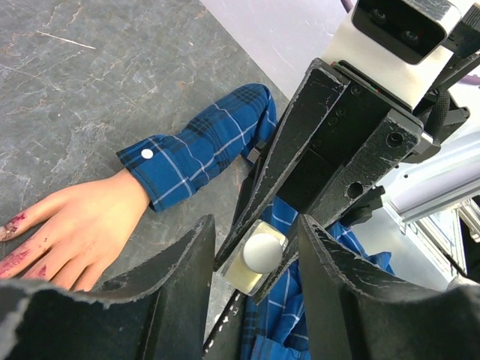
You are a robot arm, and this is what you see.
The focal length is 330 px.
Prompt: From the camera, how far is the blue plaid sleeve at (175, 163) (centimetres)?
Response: 38.1 centimetres.

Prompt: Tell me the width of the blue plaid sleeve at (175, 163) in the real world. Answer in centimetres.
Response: 8.4 centimetres.

